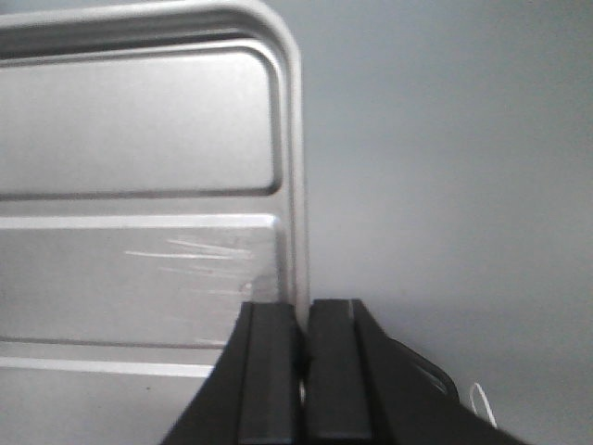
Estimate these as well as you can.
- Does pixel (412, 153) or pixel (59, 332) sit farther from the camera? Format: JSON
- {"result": "pixel (412, 153)"}
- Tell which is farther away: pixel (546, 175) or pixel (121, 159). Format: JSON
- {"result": "pixel (546, 175)"}
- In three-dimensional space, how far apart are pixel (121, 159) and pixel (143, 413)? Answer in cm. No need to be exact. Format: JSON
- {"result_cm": 8}
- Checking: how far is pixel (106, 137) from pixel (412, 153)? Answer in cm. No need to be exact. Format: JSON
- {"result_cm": 83}
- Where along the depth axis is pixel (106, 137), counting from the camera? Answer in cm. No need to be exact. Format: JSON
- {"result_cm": 13}
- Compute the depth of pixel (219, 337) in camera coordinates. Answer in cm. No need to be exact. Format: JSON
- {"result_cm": 14}
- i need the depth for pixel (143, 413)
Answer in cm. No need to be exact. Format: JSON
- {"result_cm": 14}
